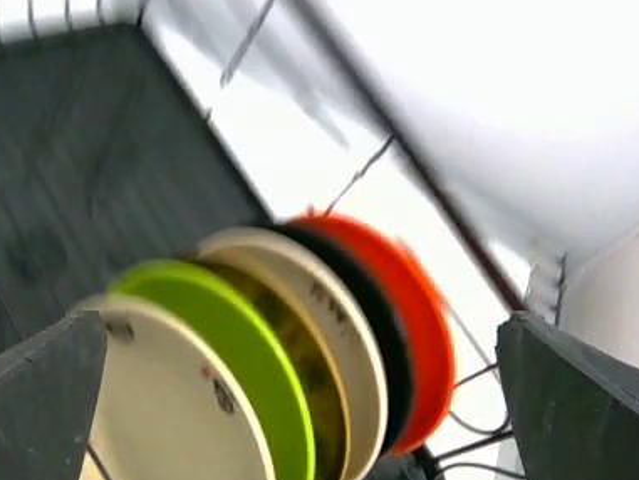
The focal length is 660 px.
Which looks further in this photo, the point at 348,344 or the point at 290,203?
the point at 290,203

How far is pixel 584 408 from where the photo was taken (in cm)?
10.4

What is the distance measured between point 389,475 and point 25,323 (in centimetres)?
25.0

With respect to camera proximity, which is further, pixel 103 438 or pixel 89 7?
pixel 89 7

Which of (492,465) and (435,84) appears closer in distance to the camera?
(492,465)

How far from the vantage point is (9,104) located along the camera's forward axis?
448 mm

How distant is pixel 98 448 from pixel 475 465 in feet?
0.88

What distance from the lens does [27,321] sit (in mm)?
395

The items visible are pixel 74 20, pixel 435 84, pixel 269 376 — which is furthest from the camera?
pixel 435 84

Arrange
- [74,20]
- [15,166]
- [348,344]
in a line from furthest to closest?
[74,20], [15,166], [348,344]

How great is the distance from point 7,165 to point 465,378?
36.8 centimetres

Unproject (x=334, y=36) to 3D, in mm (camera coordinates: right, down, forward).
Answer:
(9, -119, 382)

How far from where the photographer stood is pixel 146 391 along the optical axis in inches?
13.09

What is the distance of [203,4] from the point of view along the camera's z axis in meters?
0.60

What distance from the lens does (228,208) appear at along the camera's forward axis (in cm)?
48.5

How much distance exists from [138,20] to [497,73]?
30.8 centimetres

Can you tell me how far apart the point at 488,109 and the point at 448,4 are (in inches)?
4.31

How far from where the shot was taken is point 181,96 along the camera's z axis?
508 mm

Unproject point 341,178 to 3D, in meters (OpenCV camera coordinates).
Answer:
(0.019, -0.054, 0.579)

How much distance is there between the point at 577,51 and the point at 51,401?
0.53 meters

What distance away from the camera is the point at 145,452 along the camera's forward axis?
1.122ft

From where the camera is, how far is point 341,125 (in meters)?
0.62

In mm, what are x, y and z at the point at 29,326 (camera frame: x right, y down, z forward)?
(-175, 52, 394)
